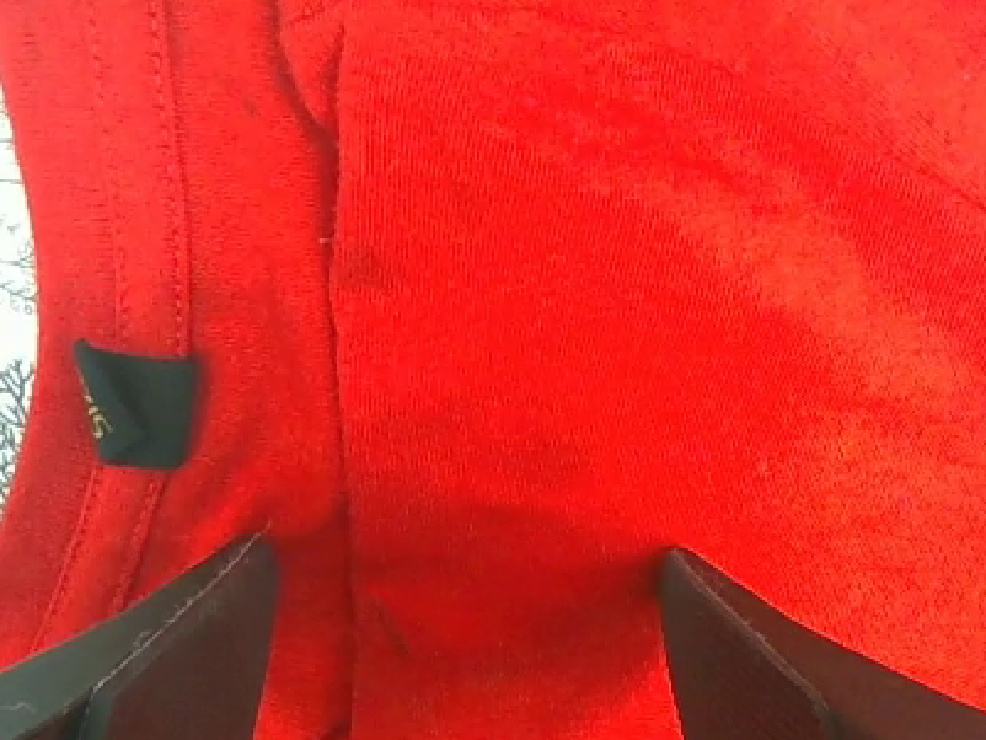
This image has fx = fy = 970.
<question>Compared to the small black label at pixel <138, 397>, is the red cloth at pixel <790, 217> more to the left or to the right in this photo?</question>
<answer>right</answer>
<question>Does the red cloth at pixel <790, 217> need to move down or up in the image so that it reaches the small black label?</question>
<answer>down</answer>
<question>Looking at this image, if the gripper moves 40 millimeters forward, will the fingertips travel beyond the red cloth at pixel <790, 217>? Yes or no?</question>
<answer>yes</answer>
